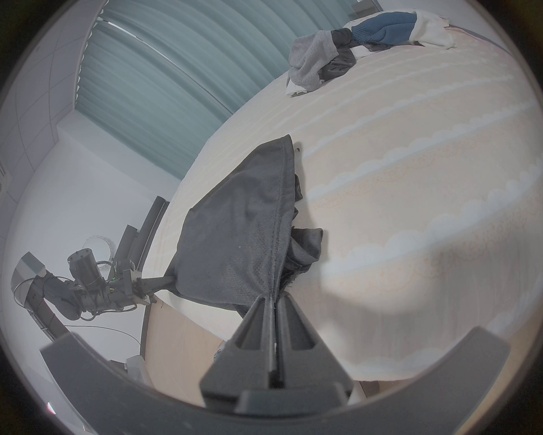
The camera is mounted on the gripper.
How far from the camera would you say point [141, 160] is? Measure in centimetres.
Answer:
181.4 centimetres
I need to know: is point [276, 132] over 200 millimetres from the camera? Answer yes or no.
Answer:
Yes
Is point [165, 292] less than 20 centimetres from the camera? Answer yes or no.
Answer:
No
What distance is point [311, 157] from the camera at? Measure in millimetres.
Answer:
175 millimetres
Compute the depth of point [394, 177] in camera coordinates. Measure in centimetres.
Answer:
9.7 centimetres
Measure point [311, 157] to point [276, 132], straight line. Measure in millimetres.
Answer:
154 millimetres
